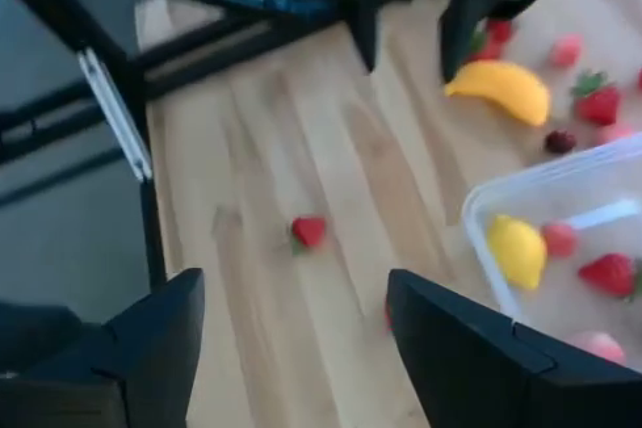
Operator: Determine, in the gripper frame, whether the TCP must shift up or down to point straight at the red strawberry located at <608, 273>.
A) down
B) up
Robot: A
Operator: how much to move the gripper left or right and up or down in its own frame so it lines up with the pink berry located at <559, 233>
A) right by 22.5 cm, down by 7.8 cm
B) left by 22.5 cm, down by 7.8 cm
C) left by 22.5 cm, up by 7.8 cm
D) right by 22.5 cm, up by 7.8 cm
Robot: A
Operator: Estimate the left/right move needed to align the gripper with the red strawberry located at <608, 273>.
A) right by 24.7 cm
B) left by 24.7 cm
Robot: A
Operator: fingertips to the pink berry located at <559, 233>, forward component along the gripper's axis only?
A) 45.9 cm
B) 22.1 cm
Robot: B
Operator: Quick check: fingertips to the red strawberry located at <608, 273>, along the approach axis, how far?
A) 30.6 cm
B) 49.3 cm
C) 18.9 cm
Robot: C
